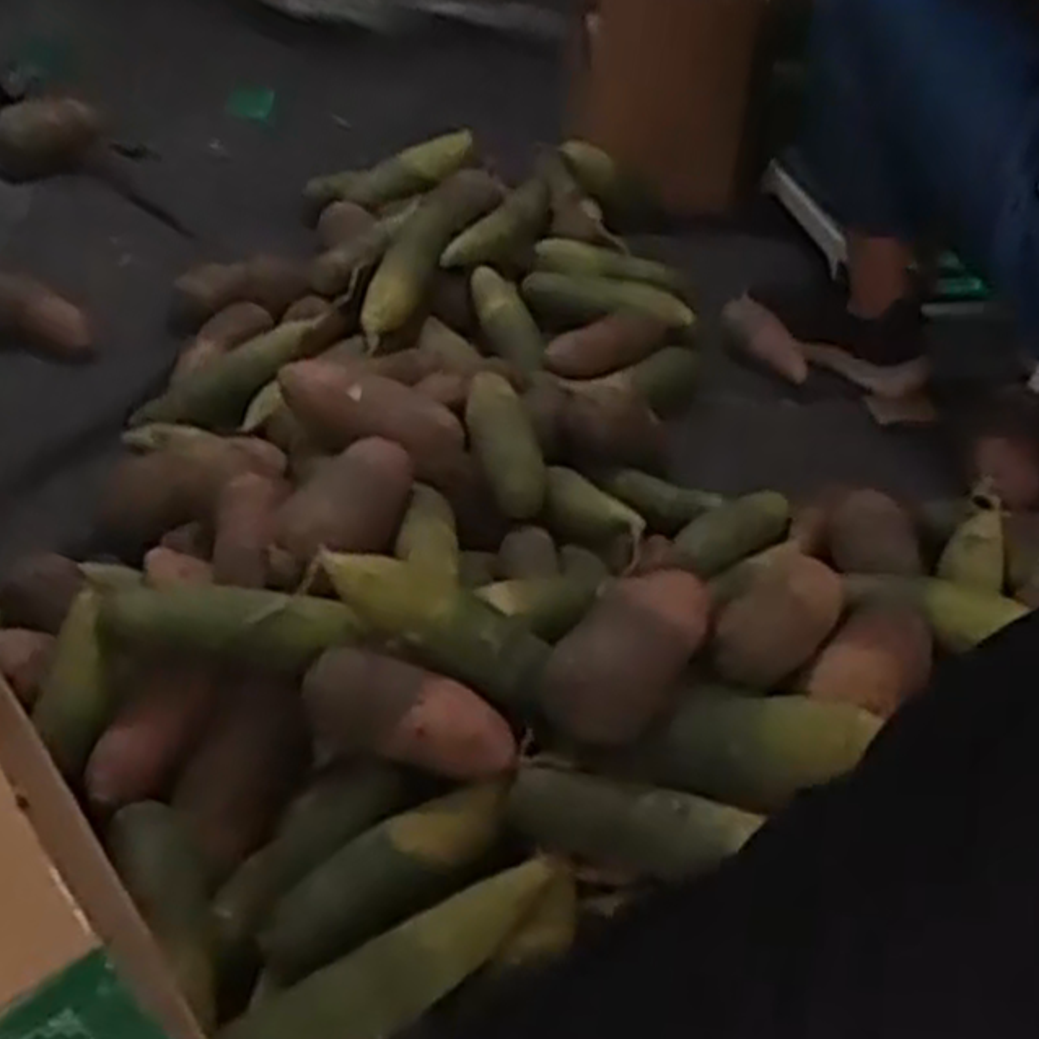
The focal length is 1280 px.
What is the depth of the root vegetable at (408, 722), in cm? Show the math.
Endpoints: (301, 691), (515, 738)
True size: about 14.2 cm
Apparent size = sqrt((515 - 301)^2 + (738 - 691)^2) = 219 px
Depth = focal length * true size / apparent size = 1280 * 14.2 / 219 = 83.0 cm
